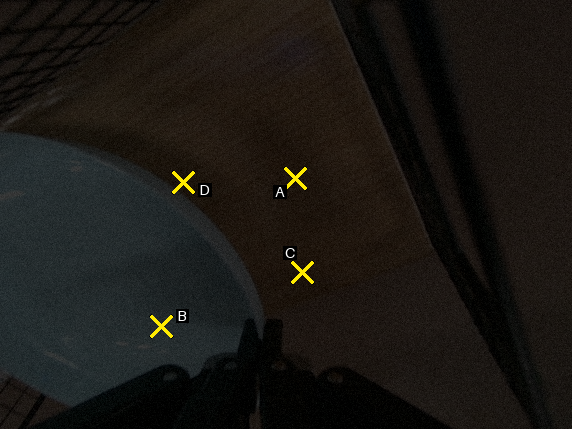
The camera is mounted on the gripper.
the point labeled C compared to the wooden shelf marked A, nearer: the wooden shelf marked A
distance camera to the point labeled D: 6.2 inches
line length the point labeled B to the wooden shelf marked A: 4.4 inches
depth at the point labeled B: 7.5 inches
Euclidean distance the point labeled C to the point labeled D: 3.0 inches
